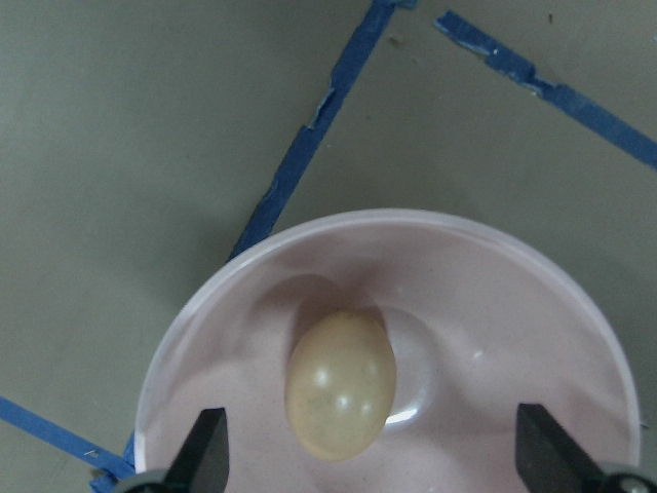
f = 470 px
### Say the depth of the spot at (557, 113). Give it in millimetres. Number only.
194

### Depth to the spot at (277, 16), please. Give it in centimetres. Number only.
18.7

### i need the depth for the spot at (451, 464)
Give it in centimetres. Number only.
19.7

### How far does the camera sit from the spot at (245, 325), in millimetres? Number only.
180

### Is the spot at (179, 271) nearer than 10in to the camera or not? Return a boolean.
true

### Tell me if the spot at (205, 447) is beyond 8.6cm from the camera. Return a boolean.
true

